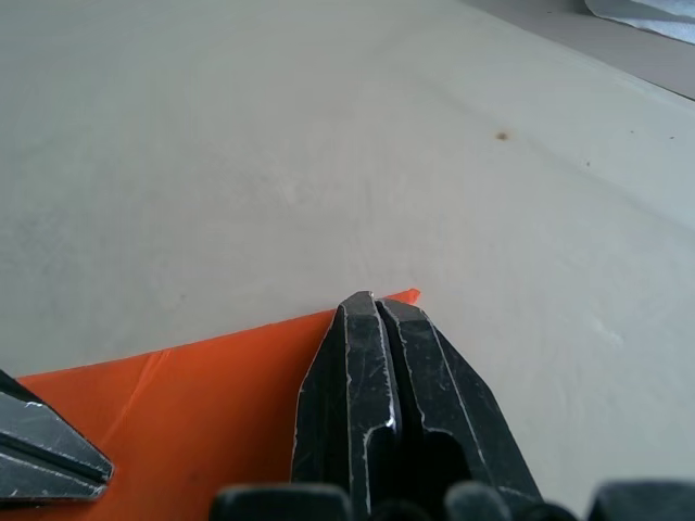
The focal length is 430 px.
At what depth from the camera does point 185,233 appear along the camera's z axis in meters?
0.123

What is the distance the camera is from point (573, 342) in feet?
0.344

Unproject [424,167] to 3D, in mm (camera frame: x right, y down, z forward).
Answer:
(25, -29, 139)

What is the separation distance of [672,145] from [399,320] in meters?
0.135

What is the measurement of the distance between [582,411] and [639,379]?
0.058ft

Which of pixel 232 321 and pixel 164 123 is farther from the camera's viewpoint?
pixel 164 123

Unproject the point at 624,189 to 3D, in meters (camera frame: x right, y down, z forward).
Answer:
(0.089, -0.022, 0.135)

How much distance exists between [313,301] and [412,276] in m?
0.028

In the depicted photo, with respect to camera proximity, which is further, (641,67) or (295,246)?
(641,67)

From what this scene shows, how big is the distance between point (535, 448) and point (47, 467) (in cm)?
9.5

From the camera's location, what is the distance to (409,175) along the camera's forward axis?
137 millimetres

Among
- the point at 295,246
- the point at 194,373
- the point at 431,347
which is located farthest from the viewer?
the point at 295,246

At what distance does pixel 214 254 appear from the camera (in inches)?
4.67

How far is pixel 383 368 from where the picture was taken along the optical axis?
0.066 meters

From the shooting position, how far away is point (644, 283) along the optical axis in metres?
0.115

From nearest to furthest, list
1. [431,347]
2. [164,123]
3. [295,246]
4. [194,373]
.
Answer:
[431,347], [194,373], [295,246], [164,123]

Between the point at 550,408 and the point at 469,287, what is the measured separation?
3.5 cm

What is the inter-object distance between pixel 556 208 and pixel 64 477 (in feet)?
0.456

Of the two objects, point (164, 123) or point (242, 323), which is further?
point (164, 123)

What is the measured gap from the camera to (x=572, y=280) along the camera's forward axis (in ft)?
0.378

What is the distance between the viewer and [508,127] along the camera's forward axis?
0.493ft

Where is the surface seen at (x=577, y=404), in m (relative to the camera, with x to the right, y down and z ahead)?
(0.052, 0.033, 0.096)

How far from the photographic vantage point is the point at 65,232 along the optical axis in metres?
0.123
